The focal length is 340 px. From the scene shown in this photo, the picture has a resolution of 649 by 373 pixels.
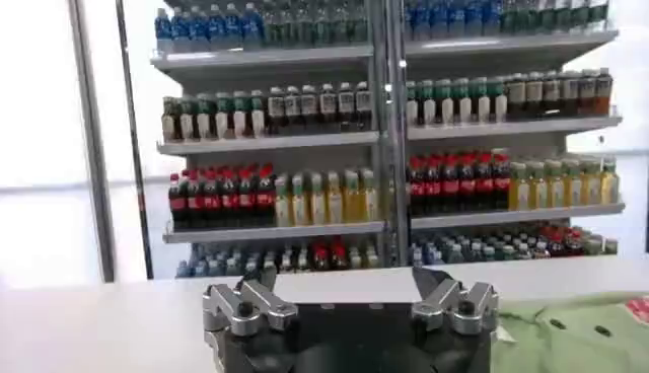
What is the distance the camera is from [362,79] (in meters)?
1.549

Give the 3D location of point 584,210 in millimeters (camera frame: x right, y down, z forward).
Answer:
(1063, 79, 1360)

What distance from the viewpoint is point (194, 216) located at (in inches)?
53.76

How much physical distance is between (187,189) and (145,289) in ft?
2.631

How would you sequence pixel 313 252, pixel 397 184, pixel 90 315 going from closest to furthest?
pixel 90 315
pixel 397 184
pixel 313 252

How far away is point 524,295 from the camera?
0.502 metres

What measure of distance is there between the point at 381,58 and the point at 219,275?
108.8 cm

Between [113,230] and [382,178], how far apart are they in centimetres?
168.1

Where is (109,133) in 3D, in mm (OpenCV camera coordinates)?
(-1274, -340, 1953)

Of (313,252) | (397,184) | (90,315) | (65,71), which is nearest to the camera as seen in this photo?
(90,315)

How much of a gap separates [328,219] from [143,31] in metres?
1.423

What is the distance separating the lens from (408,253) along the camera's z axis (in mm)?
1320

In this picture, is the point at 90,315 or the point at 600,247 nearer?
the point at 90,315

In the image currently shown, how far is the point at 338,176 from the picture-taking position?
1.387 m

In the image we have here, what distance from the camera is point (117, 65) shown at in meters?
1.907

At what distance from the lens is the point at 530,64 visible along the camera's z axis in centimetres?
161.1

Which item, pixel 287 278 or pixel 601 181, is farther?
pixel 601 181

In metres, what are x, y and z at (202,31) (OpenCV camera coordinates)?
(-0.500, -0.646, 1.349)

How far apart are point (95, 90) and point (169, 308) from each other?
192.9cm

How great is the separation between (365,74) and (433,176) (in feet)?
1.811

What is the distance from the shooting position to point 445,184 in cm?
137.6

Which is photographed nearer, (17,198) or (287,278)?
(287,278)

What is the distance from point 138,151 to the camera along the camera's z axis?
124.0 centimetres
